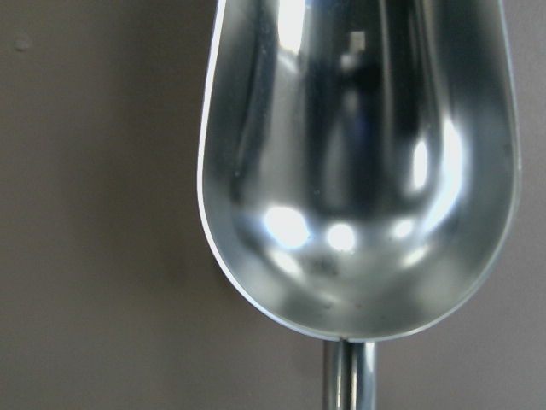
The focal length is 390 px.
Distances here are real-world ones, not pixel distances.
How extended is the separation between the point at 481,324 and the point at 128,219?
0.574ft

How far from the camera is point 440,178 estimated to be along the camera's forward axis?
0.148m

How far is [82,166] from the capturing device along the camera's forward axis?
173mm

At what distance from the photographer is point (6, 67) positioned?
16.2 cm

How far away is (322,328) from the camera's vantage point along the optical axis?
132 mm

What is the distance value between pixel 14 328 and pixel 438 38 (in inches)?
8.99

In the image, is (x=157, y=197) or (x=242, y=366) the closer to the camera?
(x=157, y=197)

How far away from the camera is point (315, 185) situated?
0.147m

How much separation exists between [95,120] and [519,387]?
9.53 inches

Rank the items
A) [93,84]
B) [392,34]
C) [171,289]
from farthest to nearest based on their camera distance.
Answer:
[171,289] > [93,84] > [392,34]

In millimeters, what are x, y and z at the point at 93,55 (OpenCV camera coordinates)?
(-74, -60, 161)

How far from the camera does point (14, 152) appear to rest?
171 millimetres

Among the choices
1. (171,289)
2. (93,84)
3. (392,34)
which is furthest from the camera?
(171,289)

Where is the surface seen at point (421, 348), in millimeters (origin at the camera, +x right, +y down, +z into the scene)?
(73, 71, 195)

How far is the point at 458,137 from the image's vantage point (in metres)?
0.149

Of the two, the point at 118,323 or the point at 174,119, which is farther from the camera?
the point at 118,323

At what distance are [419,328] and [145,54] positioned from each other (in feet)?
0.492

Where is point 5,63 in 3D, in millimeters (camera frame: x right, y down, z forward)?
(-111, -58, 161)

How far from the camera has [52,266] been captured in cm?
18.5

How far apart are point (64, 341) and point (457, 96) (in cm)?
21.0

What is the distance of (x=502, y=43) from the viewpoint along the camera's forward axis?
14.7 centimetres

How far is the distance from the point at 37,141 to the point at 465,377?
23.3cm

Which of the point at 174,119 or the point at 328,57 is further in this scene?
the point at 174,119
